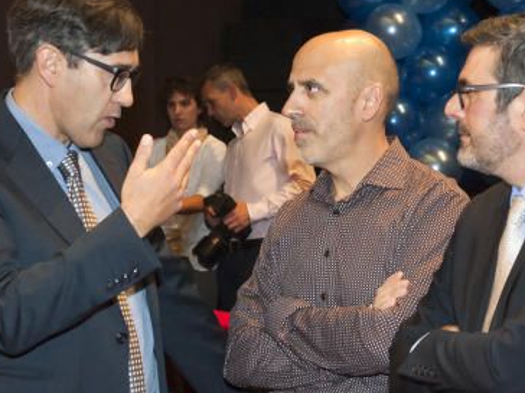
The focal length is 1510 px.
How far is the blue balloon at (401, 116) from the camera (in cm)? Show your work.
Endpoints: (412, 101), (396, 137)
Physical span ≈ 17.7 cm
Span in the image = sqrt((412 - 396)^2 + (137 - 101)^2) = 39 px
Depth = focal length * physical span / span in the image = 1510 * 17.7 / 39 = 685.3 cm
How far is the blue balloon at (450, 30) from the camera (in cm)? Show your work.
Endpoints: (422, 19), (477, 19)
Physical span ≈ 25.0 cm
Span in the image = 477 - 422 = 55 px
Depth = focal length * physical span / span in the image = 1510 * 25.0 / 55 = 686.4 cm
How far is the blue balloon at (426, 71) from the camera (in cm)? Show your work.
Endpoints: (401, 71), (458, 71)
Physical span ≈ 25.5 cm
Span in the image = 458 - 401 = 57 px
Depth = focal length * physical span / span in the image = 1510 * 25.5 / 57 = 675.5 cm
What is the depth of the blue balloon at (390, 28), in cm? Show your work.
Endpoints: (375, 8), (417, 49)
Physical span ≈ 25.9 cm
Span in the image = sqrt((417 - 375)^2 + (49 - 8)^2) = 59 px
Depth = focal length * physical span / span in the image = 1510 * 25.9 / 59 = 662.9 cm
